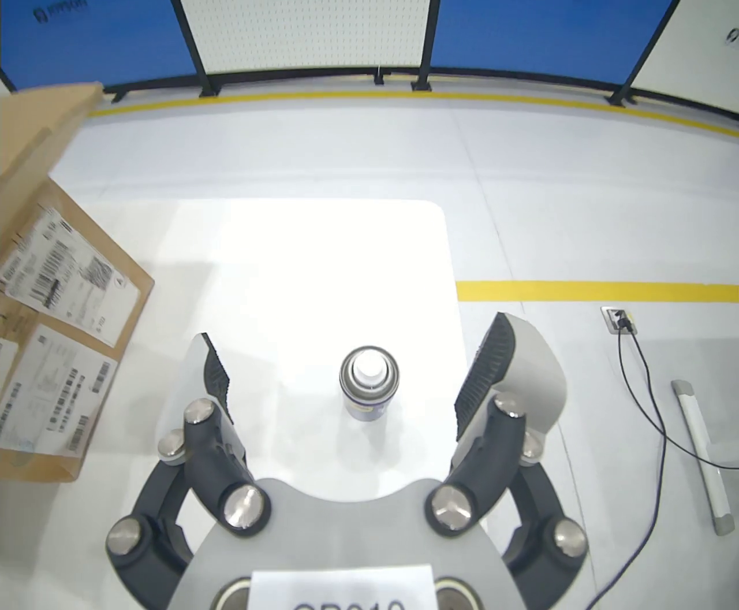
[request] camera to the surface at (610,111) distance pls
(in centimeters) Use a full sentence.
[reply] Looking through the camera, the surface at (610,111) is about 179.8 centimeters away.
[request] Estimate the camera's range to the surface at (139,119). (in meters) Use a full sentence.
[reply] Relative to the camera, the surface at (139,119) sits at a depth of 1.730 meters.
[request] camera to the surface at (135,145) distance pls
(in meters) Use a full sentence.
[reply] Looking through the camera, the surface at (135,145) is about 1.577 meters away.
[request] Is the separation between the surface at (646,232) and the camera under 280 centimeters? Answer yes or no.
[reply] yes
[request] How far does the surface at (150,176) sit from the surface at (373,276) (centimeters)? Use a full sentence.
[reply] The 3D distance between the surface at (373,276) and the surface at (150,176) comes to 166.8 centimeters.
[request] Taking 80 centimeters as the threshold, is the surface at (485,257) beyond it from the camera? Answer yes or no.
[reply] yes
